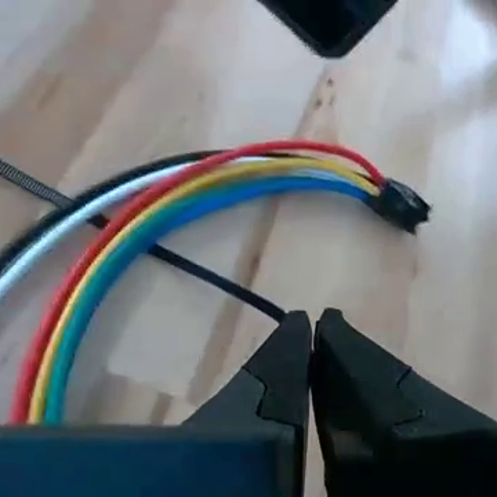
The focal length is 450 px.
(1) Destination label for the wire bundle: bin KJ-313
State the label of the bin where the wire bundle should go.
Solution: KJ-313
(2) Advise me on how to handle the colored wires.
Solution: Gently, without yanking or sharply bending them.
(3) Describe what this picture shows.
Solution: A black gripper is over a light wooden surface, near a curved bundle of colored wires with a black end piece, a thin black strip like a cable tie, and part of a dark object at the top.
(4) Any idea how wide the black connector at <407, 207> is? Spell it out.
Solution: Two centimetres
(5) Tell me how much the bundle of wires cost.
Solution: The photo doesn't show what the wires cost, so I can't tell.
